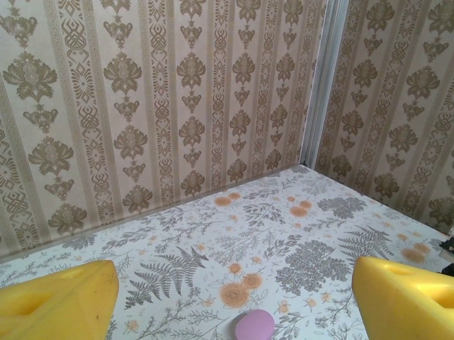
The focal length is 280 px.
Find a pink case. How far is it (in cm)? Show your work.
Location: (256, 326)
Endpoints: (237, 324), (274, 324)
Apparent size = 274 - 237 = 37 px
Physical size ~ 5.1 cm
Depth = focal length * physical size / apparent size = 280 * 5.1 / 37 = 38.6 cm
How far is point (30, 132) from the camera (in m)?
0.456
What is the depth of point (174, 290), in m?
0.438
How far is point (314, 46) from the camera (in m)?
0.768
